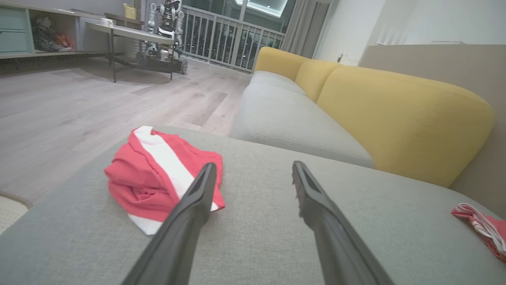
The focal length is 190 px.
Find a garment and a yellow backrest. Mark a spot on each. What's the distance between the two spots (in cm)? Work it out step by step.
Garment: pixel (151, 171), depth ≈ 24.3 cm
Yellow backrest: pixel (417, 120), depth ≈ 65.9 cm
Difference in the image plane ≈ 71.7 cm
Depth difference = 65.9 - 24.3 = 41.6 cm
Straight-line distance = √(difference in the image plane² + depth difference²) = √(71.7² + 41.6²) = 82.9 cm
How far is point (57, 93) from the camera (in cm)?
127.6
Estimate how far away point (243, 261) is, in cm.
22.4
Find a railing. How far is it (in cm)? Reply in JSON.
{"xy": [223, 40], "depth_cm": 339.5}
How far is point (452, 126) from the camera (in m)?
0.624
